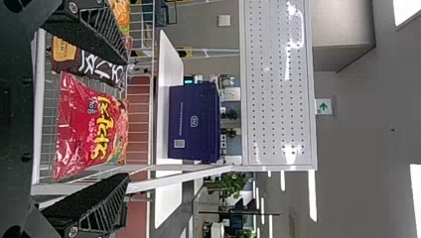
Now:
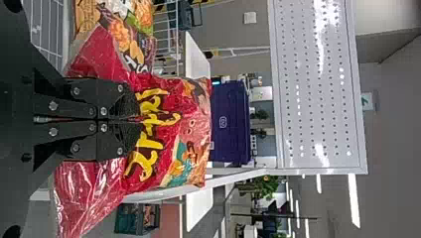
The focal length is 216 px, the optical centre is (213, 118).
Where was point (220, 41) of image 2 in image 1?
[195, 41]
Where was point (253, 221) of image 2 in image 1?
[220, 219]
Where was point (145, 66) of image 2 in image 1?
[121, 66]
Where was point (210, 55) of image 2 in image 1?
[183, 53]
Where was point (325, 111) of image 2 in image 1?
[285, 115]
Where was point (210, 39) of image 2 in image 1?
[185, 38]
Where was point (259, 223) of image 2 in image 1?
[226, 221]
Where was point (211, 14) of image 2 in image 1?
[186, 13]
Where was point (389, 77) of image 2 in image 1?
[345, 86]
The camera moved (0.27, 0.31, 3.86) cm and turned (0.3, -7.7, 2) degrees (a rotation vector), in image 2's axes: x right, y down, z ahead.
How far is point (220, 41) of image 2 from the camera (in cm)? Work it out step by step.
Match in image 1: (195, 41)
Lens distortion: small
Corrected for the turn = (195, 41) rotated by (-0.3, 7.7, -2) degrees = (221, 43)
Shift in y = 43 - 41 = 2 px, too small to triangulate
Depth ~ 233.7 cm
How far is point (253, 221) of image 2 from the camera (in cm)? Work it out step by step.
Match in image 1: (220, 219)
Lens distortion: small
Corrected for the turn = (220, 219) rotated by (-0.3, 7.7, -2) degrees = (253, 221)
Shift in x = 253 - 253 = 0 px, too small to triangulate
Depth ~ 708.1 cm
